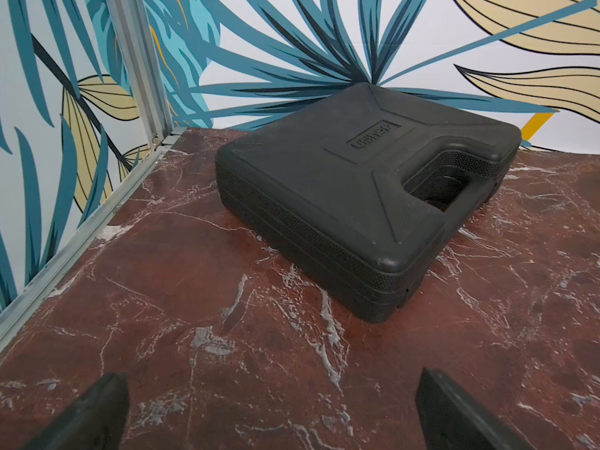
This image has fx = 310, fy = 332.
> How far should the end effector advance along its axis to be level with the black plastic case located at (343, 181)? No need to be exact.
0.15 meters.
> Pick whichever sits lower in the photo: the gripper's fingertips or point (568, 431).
Point (568, 431).
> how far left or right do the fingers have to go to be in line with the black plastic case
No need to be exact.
Right: 0.05 meters.
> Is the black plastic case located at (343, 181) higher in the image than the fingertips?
Yes.
